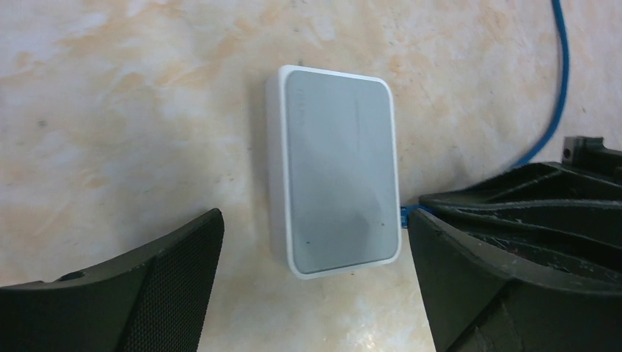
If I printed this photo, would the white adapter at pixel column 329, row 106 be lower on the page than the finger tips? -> no
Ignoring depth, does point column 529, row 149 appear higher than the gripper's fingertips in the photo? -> yes
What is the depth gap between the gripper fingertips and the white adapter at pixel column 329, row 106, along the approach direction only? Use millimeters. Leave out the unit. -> 49
